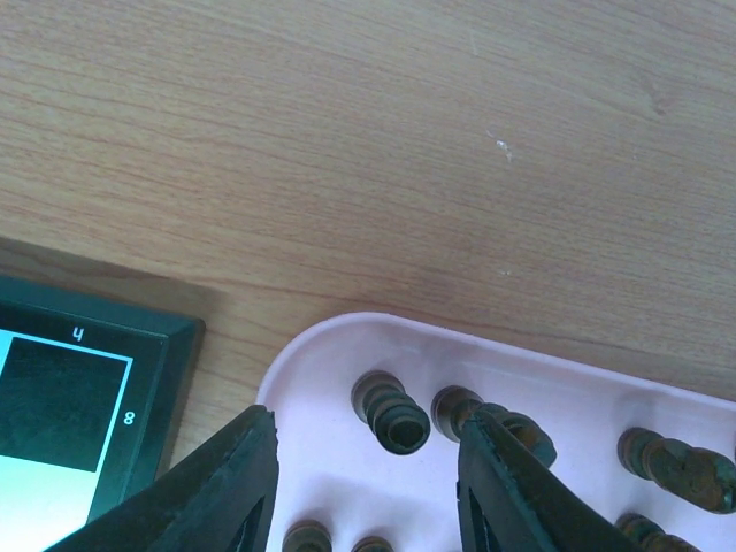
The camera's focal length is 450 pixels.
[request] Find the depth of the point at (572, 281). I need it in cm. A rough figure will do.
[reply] 17
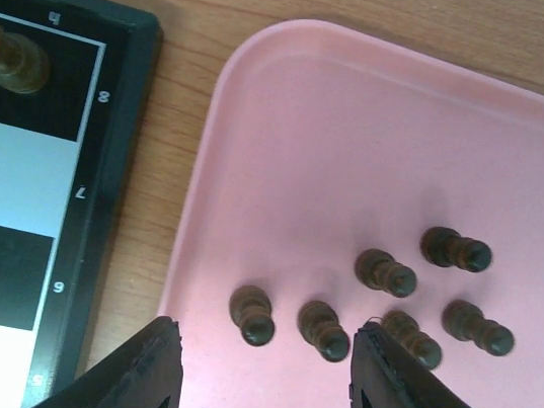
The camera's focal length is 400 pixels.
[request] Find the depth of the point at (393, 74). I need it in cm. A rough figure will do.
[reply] 15
